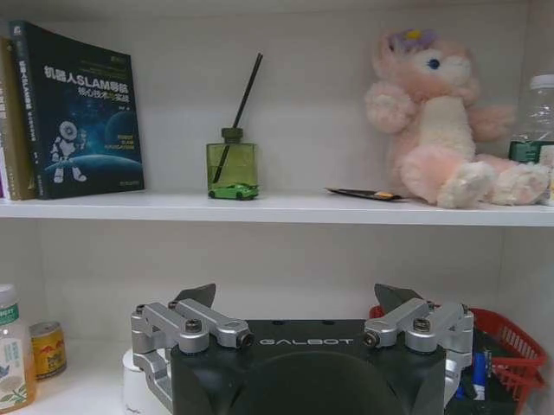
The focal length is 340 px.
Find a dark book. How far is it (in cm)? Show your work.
Location: (80, 109)
Edge pixels: (22, 112), (134, 99)
Apparent size = sqrt((134 - 22)**2 + (112 - 99)**2) = 113 px
Actual size ~ 19.2 cm
Distance from the camera = focal length * actual size / apparent size = 340 * 19.2 / 113 = 57.8 cm
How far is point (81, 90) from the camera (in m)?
0.559
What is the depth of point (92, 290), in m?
0.740
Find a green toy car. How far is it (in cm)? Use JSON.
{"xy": [235, 191], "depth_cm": 49.8}
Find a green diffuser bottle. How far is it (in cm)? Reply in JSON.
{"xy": [231, 163], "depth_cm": 62.5}
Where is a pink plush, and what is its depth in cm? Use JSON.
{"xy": [437, 117], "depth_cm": 49.3}
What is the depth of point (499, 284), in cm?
64.5
